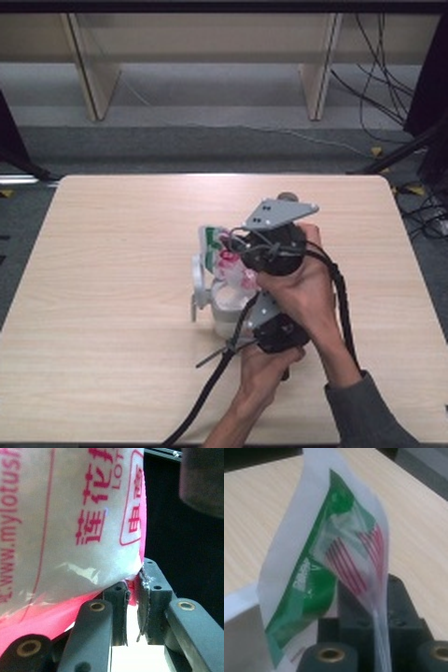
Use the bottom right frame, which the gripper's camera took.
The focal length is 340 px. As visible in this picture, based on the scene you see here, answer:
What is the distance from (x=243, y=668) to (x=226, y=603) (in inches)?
2.00

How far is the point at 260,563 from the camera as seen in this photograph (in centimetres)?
38.8

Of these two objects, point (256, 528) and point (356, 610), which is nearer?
point (356, 610)

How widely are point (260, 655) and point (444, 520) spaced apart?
384 mm

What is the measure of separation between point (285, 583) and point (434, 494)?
1.532 feet

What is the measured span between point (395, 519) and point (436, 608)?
0.497ft

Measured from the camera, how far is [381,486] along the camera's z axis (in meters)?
0.53

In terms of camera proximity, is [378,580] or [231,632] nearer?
[378,580]

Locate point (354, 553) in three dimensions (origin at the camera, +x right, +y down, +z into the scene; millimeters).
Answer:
(5, -2, 94)

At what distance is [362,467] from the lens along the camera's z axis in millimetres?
556

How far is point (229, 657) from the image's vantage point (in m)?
0.15

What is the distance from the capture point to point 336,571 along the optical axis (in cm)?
9.7

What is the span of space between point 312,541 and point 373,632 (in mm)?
34

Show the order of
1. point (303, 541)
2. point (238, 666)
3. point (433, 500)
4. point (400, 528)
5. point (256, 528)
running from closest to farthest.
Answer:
point (303, 541), point (238, 666), point (256, 528), point (400, 528), point (433, 500)

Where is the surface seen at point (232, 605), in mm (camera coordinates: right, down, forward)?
(-40, 18, 130)

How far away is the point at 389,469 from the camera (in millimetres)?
563

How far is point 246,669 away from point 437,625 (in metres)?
0.24

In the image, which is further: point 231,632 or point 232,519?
point 232,519

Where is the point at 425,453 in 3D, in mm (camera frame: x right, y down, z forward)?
(494, -589, 1913)

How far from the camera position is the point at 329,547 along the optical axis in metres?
0.10

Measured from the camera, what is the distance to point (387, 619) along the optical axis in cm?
8.2

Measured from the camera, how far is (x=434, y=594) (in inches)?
15.26

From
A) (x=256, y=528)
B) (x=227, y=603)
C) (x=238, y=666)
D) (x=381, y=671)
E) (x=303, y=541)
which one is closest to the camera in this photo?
(x=381, y=671)
